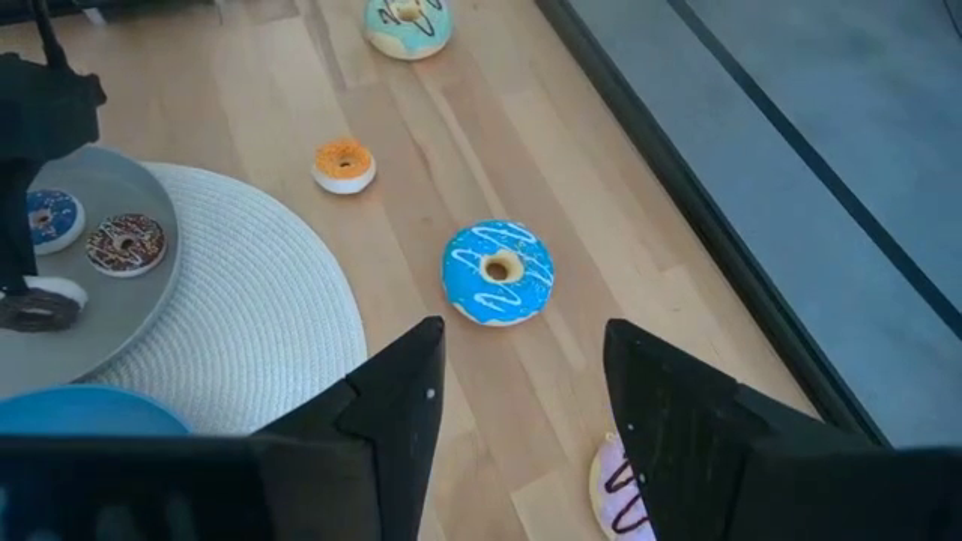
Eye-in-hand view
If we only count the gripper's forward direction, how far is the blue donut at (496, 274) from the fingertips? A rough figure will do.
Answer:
Approximately 10 inches
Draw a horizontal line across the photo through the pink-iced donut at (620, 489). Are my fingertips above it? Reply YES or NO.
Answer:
YES
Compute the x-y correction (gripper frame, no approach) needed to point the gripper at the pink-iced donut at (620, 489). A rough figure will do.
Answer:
3 inches right, 7 inches down
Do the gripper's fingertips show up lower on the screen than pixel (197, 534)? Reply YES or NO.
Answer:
NO
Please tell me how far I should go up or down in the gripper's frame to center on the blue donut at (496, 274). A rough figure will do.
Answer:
3 inches down
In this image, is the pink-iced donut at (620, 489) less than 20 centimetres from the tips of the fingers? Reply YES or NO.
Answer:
NO
